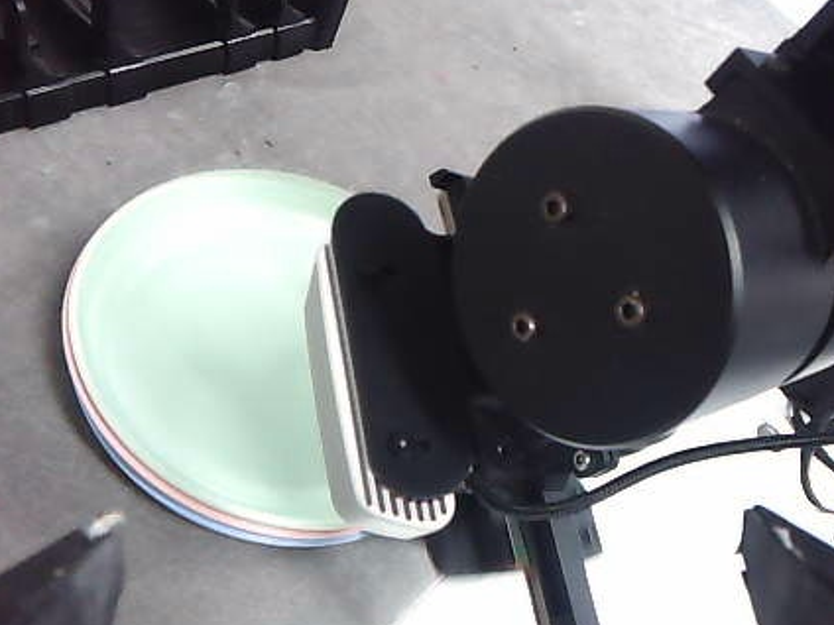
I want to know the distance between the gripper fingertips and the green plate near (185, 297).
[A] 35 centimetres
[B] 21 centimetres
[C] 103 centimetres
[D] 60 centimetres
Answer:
[A] 35 centimetres
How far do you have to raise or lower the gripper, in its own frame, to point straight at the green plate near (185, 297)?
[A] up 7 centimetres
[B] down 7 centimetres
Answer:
[B] down 7 centimetres
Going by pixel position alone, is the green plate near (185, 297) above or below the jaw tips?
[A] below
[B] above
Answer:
[B] above
